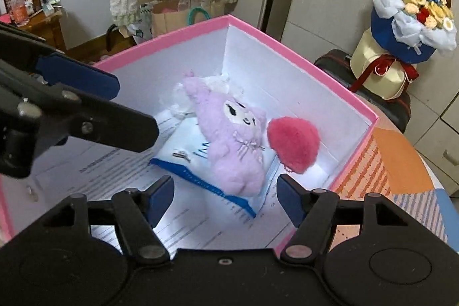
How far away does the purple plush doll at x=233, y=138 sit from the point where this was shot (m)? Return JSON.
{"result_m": 0.214}
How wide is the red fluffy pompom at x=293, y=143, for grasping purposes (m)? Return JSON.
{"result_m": 0.059}
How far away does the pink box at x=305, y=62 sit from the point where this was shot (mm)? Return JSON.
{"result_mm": 233}
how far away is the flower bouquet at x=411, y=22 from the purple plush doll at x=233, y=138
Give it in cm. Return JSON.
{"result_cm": 49.0}
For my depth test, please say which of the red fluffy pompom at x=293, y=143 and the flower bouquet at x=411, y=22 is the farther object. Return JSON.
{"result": "flower bouquet"}
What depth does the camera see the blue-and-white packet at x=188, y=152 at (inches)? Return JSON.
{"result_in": 9.8}
